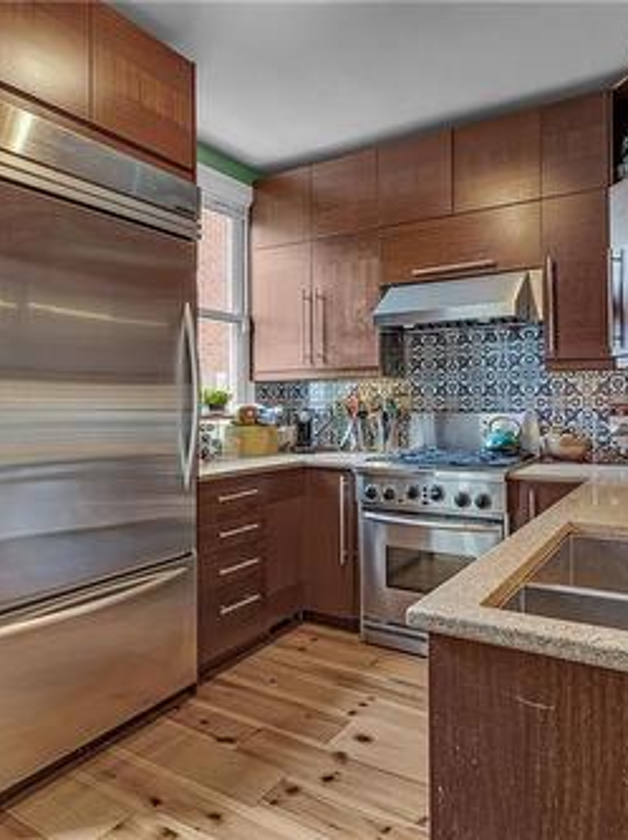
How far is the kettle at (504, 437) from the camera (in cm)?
308.2
